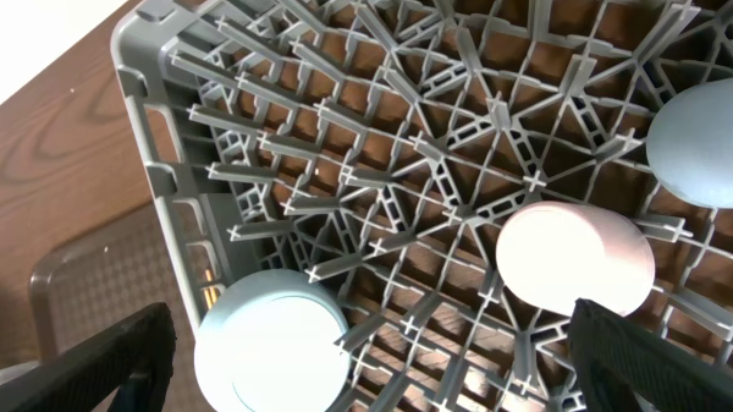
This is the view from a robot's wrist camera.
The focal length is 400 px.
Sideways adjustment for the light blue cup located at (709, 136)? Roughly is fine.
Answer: About 0.17 meters right.
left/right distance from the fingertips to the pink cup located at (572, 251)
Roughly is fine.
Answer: 0.10 meters right or so.
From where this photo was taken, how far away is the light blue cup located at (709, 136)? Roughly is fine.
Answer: Roughly 0.20 meters from the viewpoint.
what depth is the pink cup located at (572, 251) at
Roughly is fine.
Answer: The depth is 0.21 meters.
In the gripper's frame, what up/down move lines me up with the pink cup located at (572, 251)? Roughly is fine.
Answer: It's 0.04 meters down.
